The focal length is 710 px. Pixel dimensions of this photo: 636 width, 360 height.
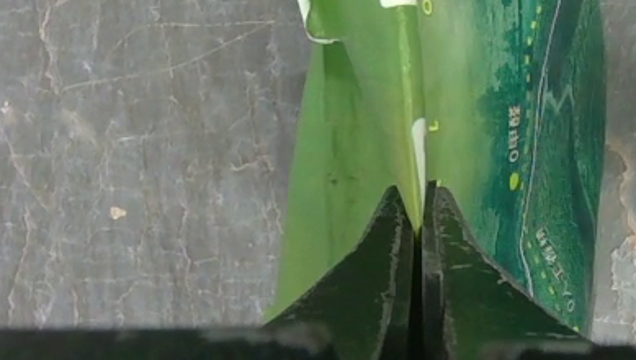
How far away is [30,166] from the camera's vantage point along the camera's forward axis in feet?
1.37

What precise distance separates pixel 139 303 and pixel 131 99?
11.1 cm

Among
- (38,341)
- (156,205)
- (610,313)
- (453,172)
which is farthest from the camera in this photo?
(156,205)

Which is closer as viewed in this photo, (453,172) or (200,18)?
(453,172)

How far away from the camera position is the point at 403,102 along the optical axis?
4.91 inches

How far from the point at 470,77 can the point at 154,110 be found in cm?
25.3

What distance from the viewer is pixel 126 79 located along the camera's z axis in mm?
384

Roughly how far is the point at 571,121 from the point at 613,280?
0.13 metres

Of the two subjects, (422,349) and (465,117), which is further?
(465,117)

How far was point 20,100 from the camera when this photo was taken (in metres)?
0.41

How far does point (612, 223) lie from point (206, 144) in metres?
0.20

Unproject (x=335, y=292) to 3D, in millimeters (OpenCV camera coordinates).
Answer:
(3, 14, 92)

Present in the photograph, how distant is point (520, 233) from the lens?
7.35 inches

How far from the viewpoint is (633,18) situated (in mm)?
286

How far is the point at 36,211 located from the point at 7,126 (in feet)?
0.16

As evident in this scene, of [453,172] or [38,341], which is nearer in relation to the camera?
[38,341]

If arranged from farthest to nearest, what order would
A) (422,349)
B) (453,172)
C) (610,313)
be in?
(610,313)
(453,172)
(422,349)

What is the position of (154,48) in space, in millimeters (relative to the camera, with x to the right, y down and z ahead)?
(-82, -68, 374)

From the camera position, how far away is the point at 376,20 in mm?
125

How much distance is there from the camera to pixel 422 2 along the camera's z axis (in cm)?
14.1

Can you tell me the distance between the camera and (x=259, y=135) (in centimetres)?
36.3

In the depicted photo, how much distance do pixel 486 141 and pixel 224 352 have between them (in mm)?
140

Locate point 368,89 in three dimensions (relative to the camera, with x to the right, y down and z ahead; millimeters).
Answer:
(10, -17, 130)
